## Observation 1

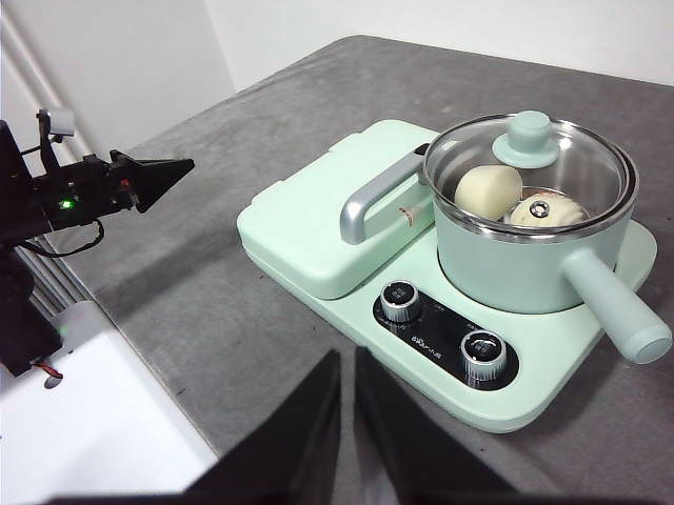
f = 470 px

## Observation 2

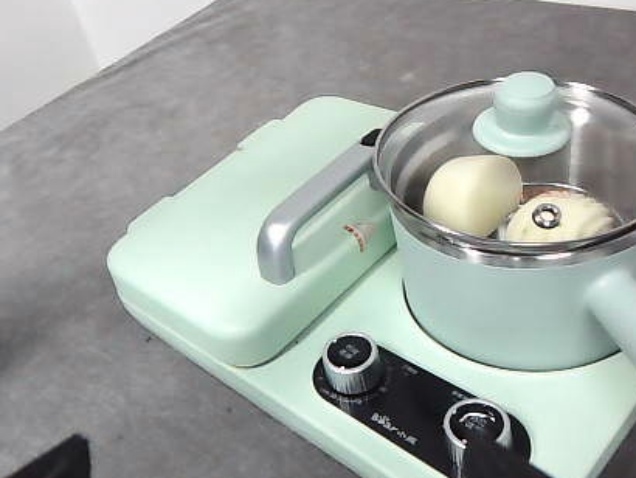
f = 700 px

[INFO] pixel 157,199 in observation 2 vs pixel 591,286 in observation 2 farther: pixel 157,199 in observation 2
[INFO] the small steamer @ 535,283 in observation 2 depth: 351mm
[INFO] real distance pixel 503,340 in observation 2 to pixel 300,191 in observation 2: 155mm
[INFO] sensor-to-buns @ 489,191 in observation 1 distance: 413mm
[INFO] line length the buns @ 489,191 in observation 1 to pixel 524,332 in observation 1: 123mm
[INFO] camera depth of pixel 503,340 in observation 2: 384mm
